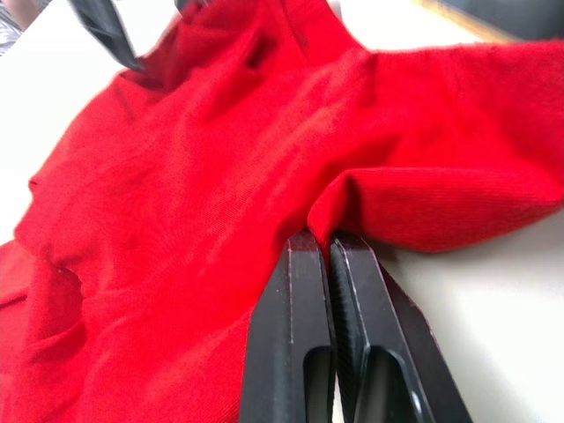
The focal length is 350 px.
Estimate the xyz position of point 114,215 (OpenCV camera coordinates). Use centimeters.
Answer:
(-6.4, 0.2, 13.1)

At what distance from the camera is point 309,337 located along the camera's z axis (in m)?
0.057

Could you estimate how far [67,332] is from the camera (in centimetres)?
13.4

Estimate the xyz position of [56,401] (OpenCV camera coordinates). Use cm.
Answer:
(-7.8, 6.6, 11.8)

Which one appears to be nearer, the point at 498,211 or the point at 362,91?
the point at 498,211

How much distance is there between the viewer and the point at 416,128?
9.4cm

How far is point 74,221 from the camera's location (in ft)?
0.455

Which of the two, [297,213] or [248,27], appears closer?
[297,213]

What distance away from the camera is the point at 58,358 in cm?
12.9

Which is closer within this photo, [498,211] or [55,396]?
[498,211]

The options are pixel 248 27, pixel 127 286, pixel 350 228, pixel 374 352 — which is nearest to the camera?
pixel 374 352

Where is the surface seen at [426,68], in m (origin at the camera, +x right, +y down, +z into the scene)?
(0.042, -0.041, 0.100)

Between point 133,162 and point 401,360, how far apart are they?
129 mm

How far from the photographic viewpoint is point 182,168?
0.130 m

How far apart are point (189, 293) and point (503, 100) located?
3.94 inches

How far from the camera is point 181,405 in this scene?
0.269 ft

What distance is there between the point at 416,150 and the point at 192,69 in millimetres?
135

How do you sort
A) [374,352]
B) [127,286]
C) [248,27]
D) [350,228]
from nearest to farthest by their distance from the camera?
1. [374,352]
2. [350,228]
3. [127,286]
4. [248,27]

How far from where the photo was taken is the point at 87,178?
149 millimetres

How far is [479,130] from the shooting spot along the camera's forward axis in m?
0.089

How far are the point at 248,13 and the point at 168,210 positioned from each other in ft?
0.375

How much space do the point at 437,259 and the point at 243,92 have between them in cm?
10.3

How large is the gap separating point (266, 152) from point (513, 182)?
71 mm
